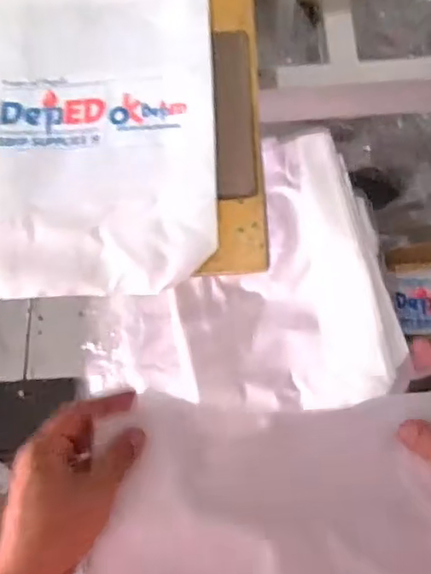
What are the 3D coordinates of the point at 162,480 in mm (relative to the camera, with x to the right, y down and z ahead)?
(-38, 140, 396)

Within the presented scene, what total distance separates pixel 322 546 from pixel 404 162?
94.4 centimetres

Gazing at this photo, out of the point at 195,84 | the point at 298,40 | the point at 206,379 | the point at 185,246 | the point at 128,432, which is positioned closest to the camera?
the point at 128,432

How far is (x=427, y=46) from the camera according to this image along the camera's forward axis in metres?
1.121

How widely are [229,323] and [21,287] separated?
12.11 inches

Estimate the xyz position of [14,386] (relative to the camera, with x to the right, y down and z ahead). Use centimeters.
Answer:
(-53.0, 26.6, 148.9)

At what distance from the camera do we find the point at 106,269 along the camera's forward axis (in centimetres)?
63.2

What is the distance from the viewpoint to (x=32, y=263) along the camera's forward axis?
0.633m

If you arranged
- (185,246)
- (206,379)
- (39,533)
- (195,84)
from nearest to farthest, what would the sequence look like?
(39,533), (185,246), (195,84), (206,379)

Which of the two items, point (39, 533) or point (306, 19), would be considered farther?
point (306, 19)

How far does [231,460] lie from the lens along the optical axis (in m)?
0.403

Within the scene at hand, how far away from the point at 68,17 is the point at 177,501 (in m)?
0.611

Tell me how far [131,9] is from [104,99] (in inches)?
5.07

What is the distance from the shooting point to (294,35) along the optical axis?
38.19 inches

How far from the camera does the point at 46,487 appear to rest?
0.368 meters

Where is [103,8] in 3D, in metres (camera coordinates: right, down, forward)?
(-0.139, -0.350, 0.720)

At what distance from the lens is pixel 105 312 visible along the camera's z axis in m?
0.971

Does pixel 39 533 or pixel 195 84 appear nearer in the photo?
pixel 39 533

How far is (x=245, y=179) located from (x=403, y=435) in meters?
0.352

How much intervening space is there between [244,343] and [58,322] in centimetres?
86.9

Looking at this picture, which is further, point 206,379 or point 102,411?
point 206,379

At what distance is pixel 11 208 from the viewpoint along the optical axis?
0.655m

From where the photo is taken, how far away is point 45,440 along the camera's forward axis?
1.300ft
